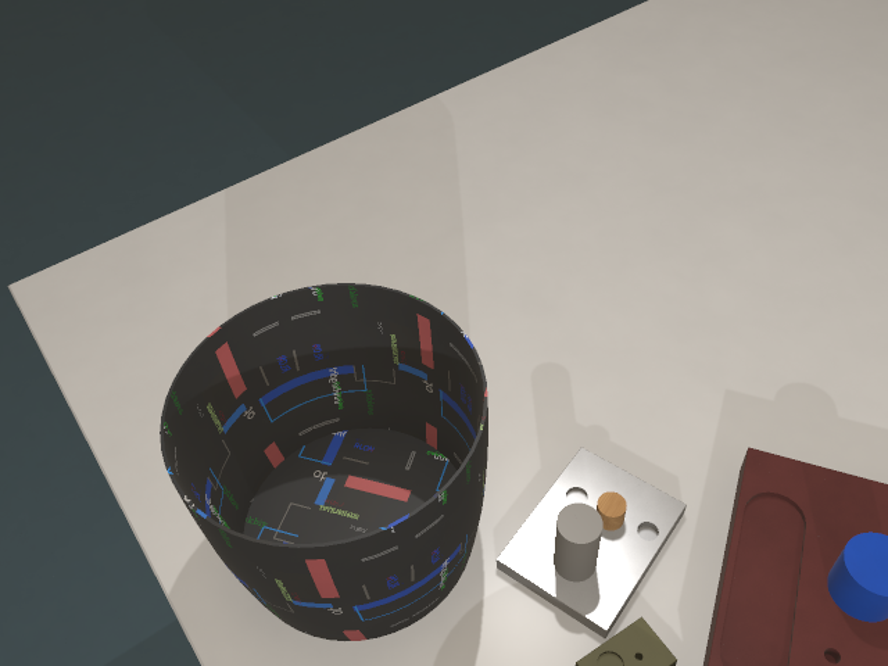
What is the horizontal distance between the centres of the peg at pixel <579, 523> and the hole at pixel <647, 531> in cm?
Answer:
6.4 cm
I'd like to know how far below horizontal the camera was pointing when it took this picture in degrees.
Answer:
48°
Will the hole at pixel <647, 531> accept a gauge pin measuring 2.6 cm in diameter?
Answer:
no
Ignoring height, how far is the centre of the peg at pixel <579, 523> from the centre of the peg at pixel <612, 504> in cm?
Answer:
4.8 cm
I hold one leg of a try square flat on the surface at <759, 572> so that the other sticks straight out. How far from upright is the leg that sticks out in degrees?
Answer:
0°
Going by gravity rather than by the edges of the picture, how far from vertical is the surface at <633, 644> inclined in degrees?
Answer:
90°
